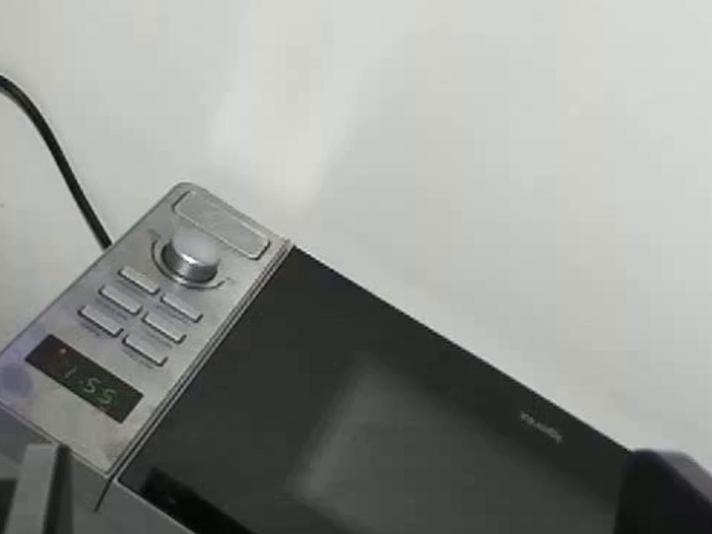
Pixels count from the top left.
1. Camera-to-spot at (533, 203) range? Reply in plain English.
It's about 59.6 centimeters away.
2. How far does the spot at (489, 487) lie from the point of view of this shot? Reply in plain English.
The camera is 54.9 centimeters from the spot at (489, 487).
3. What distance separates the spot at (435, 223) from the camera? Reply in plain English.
The camera is 61.6 centimeters from the spot at (435, 223).
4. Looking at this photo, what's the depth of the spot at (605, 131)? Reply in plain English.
Somewhere near 56.9 centimeters.
